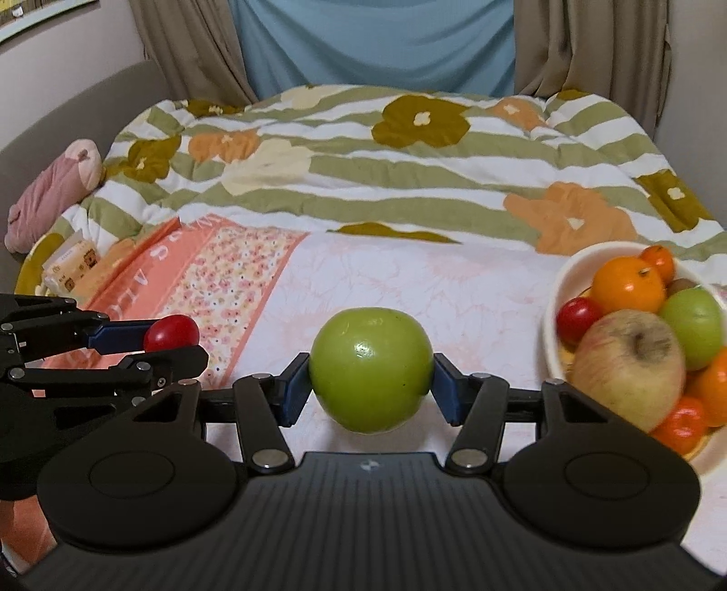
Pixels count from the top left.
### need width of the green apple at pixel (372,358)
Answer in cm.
4.7 cm

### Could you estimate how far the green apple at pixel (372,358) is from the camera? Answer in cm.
11.5 cm

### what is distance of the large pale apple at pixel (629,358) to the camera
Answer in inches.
5.0 in

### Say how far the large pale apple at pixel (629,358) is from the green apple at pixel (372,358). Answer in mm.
129 mm

